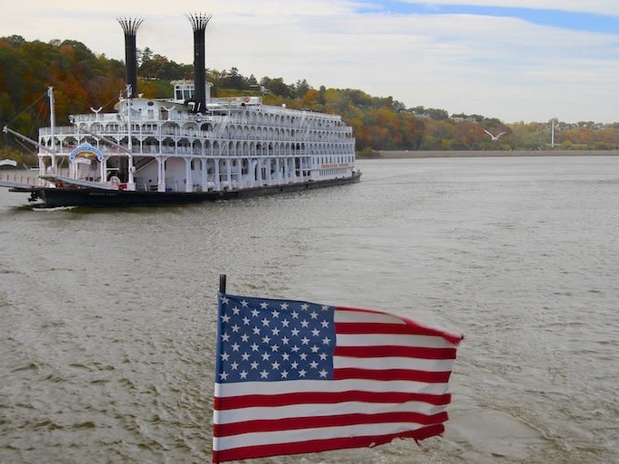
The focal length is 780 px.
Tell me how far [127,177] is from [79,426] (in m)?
47.5

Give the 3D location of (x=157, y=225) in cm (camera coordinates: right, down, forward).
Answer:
(-873, -36, 4490)

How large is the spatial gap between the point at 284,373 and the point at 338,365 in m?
0.53

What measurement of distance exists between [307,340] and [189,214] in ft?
147

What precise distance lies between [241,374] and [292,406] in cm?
60

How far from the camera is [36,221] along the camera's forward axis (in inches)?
1849

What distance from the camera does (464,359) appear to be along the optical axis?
17086 mm

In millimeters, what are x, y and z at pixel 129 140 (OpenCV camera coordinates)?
(-12877, -6546, 56404)

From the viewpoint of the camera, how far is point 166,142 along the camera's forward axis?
6001 centimetres

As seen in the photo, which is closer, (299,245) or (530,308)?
(530,308)

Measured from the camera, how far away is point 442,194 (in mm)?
75214

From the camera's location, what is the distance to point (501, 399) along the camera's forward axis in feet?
47.7

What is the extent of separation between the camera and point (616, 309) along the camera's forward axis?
2241 cm

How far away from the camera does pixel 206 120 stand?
65.3 meters

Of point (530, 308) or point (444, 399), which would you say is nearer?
point (444, 399)

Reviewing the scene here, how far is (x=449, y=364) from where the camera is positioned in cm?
793

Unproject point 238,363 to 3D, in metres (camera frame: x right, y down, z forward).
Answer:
(-0.66, 1.22, 7.28)

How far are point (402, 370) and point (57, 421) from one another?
8.19 metres

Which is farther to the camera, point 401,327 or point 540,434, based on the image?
point 540,434

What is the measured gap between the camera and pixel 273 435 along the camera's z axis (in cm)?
740

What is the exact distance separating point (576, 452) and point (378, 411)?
230 inches

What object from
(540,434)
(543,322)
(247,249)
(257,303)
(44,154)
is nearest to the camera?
(257,303)

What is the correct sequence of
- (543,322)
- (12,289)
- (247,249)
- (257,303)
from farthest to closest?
1. (247,249)
2. (12,289)
3. (543,322)
4. (257,303)
